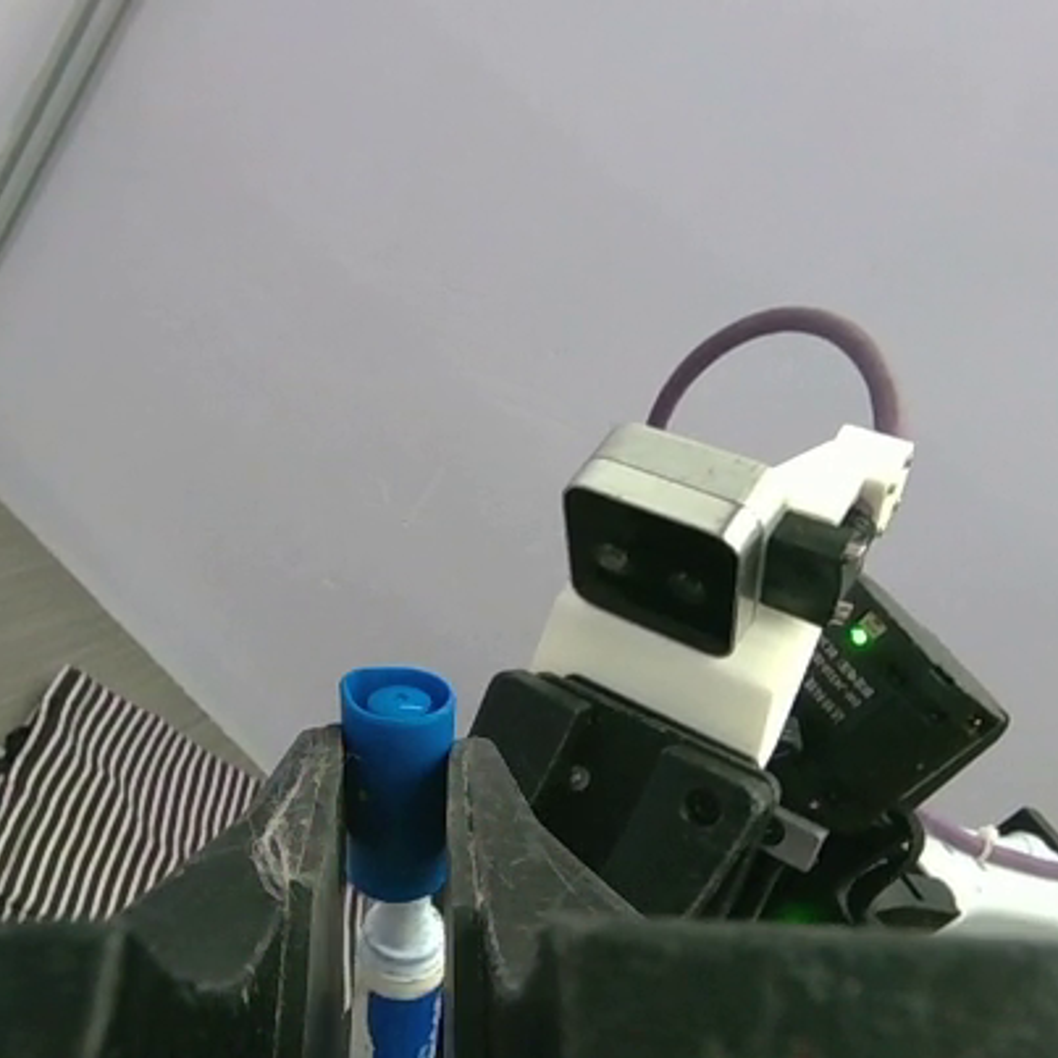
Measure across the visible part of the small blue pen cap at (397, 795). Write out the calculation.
Physical span ≈ 3.3 cm
Endpoints: (397, 668), (397, 901)
Span in pixels = 901 - 668 = 233 px
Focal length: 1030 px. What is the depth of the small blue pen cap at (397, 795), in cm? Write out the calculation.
Depth = focal length · physical span / span in pixels = 1030 · 3.3 / 233 = 14.6 cm
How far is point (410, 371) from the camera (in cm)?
77.0
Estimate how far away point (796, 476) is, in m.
0.213
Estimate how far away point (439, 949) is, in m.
0.159
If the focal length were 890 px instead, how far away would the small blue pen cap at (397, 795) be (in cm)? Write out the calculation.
Depth = focal length · physical span / span in pixels = 890 · 3.3 / 233 = 12.6 cm
